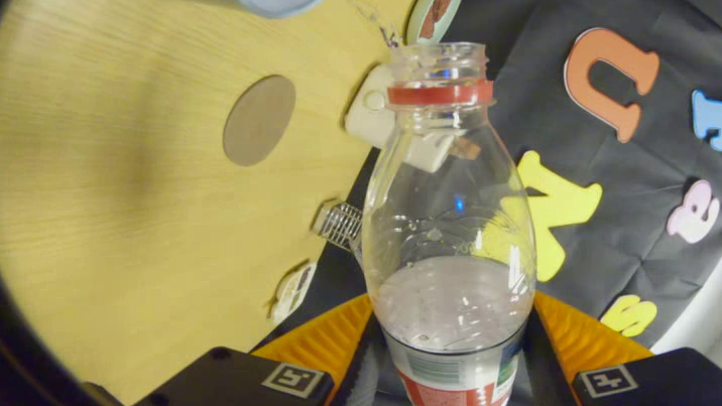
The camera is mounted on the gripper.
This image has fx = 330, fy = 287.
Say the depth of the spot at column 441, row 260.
About 96 mm.
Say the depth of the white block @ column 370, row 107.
About 482 mm.
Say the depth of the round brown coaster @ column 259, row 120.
About 369 mm.
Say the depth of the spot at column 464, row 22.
About 704 mm.
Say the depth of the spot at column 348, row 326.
About 121 mm.
